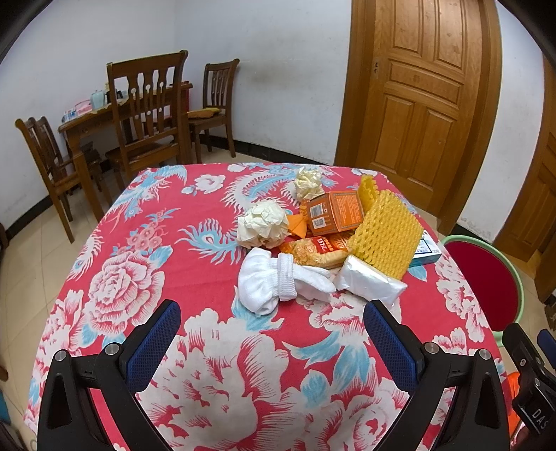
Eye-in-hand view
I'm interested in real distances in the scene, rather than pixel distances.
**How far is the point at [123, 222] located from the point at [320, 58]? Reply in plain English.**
approx 151.7 centimeters

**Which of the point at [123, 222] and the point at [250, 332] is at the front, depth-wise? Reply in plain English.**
The point at [250, 332], by the look of it.

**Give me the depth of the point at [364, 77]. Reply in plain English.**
113.4 centimeters or so.

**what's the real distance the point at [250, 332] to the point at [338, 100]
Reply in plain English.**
148.9 centimeters or so.

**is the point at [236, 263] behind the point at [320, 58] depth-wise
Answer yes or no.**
no

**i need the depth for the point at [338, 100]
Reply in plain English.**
It's about 125.2 centimeters away.

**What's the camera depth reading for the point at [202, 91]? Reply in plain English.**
I'd estimate 177.8 centimeters.

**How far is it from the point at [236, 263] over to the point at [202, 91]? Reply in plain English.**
They're about 218.2 centimeters apart.

